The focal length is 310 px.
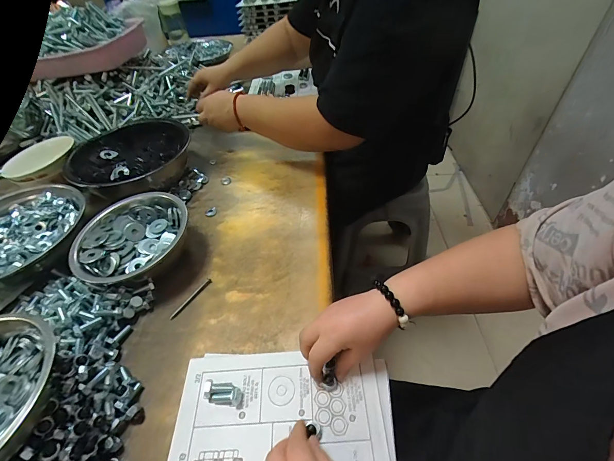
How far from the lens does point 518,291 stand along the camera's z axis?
315mm

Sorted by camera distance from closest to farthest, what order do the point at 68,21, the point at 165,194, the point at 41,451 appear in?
the point at 41,451 → the point at 165,194 → the point at 68,21

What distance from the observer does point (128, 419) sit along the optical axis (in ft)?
1.131

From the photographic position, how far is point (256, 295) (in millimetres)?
451

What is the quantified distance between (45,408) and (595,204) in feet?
1.768

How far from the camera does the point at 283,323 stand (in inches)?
16.47

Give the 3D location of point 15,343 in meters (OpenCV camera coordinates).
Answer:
(-0.324, 0.126, 0.341)

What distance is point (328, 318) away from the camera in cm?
33.5

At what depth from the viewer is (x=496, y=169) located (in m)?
1.550

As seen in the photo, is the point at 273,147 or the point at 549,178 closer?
the point at 273,147

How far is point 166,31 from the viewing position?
1150 millimetres

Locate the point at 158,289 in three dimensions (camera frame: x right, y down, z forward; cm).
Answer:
(-22.8, 9.0, 47.0)

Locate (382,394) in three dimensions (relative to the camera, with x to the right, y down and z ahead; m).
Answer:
(0.084, 0.180, 0.338)

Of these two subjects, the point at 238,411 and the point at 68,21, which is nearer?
the point at 238,411

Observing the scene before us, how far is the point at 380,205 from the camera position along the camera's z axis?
936 millimetres

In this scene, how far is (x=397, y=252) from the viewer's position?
1.395 metres

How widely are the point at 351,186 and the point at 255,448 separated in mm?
676

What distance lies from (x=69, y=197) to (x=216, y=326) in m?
0.398

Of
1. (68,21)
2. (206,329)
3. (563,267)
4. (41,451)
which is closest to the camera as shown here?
(563,267)

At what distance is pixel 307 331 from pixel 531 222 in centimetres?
26.1

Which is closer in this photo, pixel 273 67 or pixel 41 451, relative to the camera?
pixel 41 451

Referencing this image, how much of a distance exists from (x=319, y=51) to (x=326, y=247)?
480 mm

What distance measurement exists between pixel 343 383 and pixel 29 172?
0.699 m
